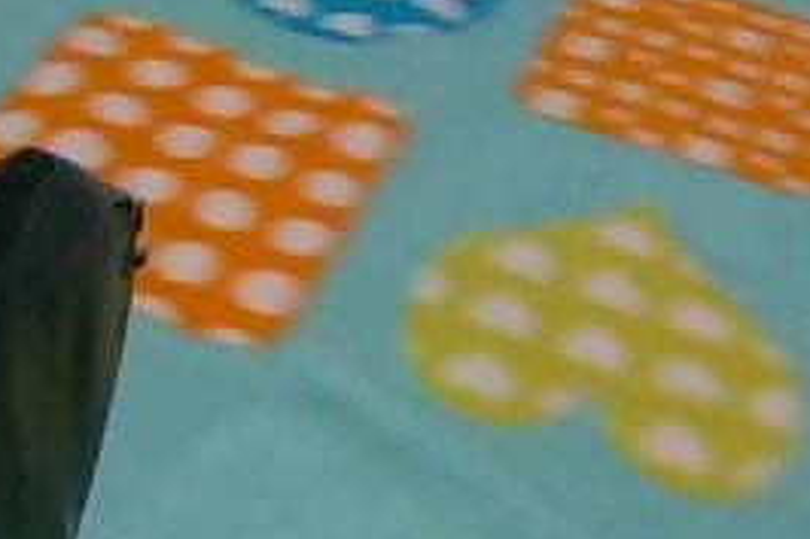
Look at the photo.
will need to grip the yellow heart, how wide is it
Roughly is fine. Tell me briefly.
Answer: 13cm or so.
